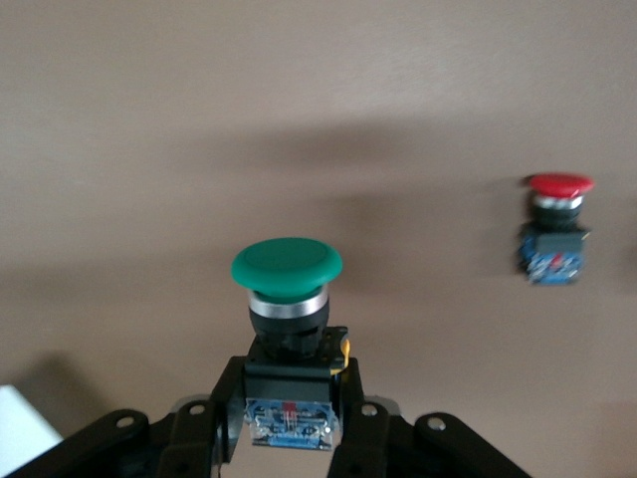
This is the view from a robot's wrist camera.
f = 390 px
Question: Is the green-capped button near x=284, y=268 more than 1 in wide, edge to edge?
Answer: Yes.

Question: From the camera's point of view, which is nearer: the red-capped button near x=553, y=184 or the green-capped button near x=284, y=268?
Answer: The green-capped button.

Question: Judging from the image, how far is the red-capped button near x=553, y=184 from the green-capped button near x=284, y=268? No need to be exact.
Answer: About 0.22 m.

